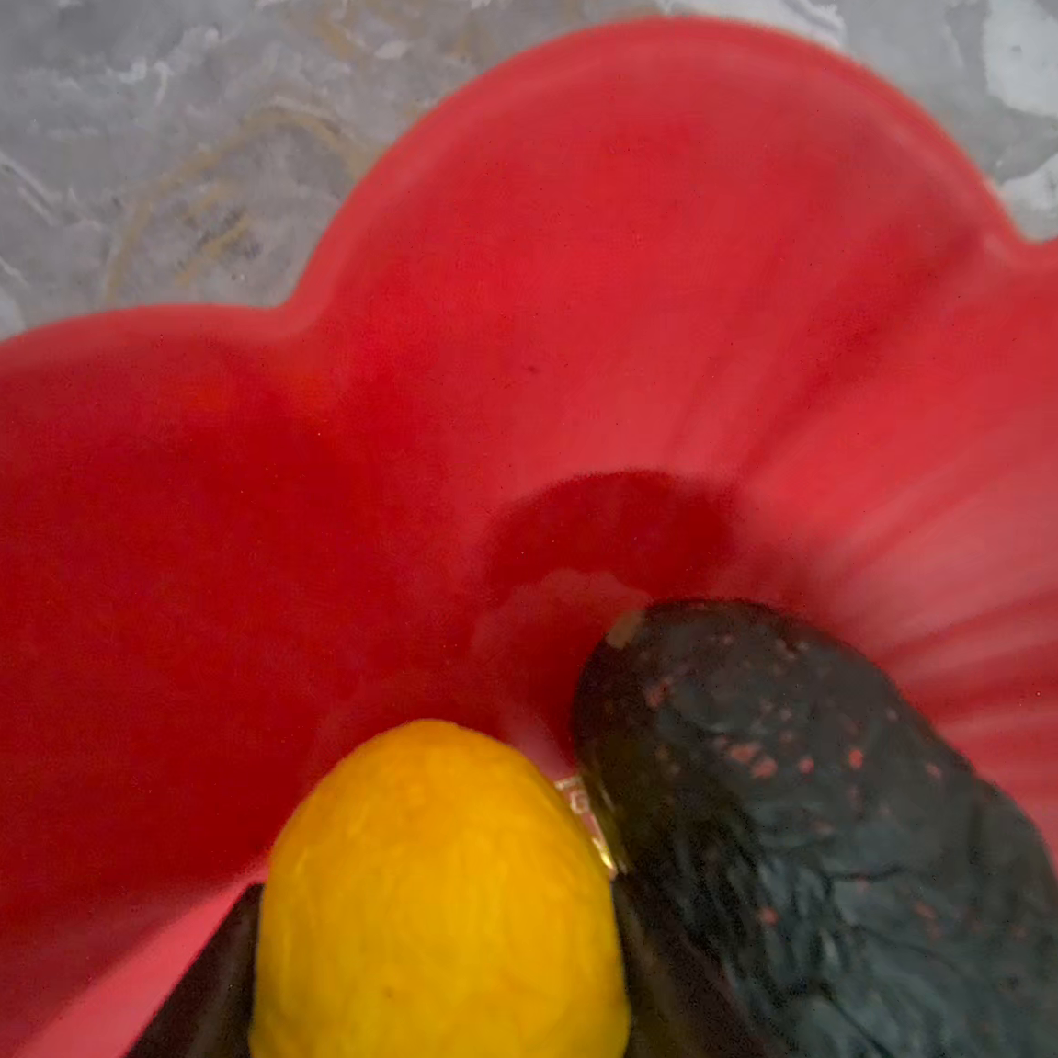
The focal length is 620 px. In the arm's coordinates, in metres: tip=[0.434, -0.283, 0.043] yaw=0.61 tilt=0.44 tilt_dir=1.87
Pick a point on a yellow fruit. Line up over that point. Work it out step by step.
Yellow fruit: at (438, 940)
Going straight down, the gripper lands at: (432, 917)
Offset right in the picture ≈ -0.003 m
Offset up in the picture ≈ 0.013 m (as if seen from straight overhead; perspective puts the point's pixel below the landing spot)
Picture right, in the arm's axes = (cos(yaw), sin(yaw)) = (cos(0.61), sin(0.61)) = (0.820, 0.573)
Picture up, in the arm's axes = (-sin(yaw), cos(yaw)) = (-0.573, 0.820)
Move = offset right × picture right + offset up × picture up = -0.003 × (0.820, 0.573) + 0.013 × (-0.573, 0.820) = (-0.010, 0.009) m
Goal = tip + move = (0.434, -0.283) + (-0.010, 0.009) = (0.424, -0.274) m
Distance to move = √((-0.010)² + 0.009²) = 0.013 m
Lined up before moving (within 0.02 m)? 0.013 < 0.02, so yes
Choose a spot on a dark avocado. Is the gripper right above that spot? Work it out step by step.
Dark avocado: at (855, 879)
Going straight down, the gripper lands at: (432, 917)
Offset right in the picture ≈ 0.048 m
Offset up in the picture ≈ 0.016 m
Picture right, in the arm's axes = (cos(yaw), sin(yaw)) = (cos(0.61), sin(0.61)) = (0.820, 0.573)
Picture up, in the arm's axes = (-sin(yaw), cos(yaw)) = (-0.573, 0.820)
Move = offset right × picture right + offset up × picture up = 0.048 × (0.820, 0.573) + 0.016 × (-0.573, 0.820) = (0.030, 0.041) m
Goal = tip + move = (0.434, -0.283) + (0.030, 0.041) = (0.464, -0.242) m
Distance to move = √(0.030² + 0.041²) = 0.051 m
Lined up (within 0.02 m)? 0.051 ≥ 0.02, so no
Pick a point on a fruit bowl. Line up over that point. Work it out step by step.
Fruit bowl: at (677, 335)
Going straight down, the gripper lands at: (432, 917)
Offset right in the picture ≈ 0.034 m
Offset up in the picture ≈ 0.080 m
Picture right, in the arm's axes = (cos(yaw), sin(yaw)) = (cos(0.61), sin(0.61)) = (0.820, 0.573)
Picture up, in the arm's axes = (-sin(yaw), cos(yaw)) = (-0.573, 0.820)
Move = offset right × picture right + offset up × picture up = 0.034 × (0.820, 0.573) + 0.080 × (-0.573, 0.820) = (-0.018, 0.085) m
Goal = tip + move = (0.434, -0.283) + (-0.018, 0.085) = (0.416, -0.198) m
Distance to move = √((-0.018)² + 0.085²) = 0.087 m
Lined up before moving (within 0.02 m)? 0.087 ≥ 0.02, so no
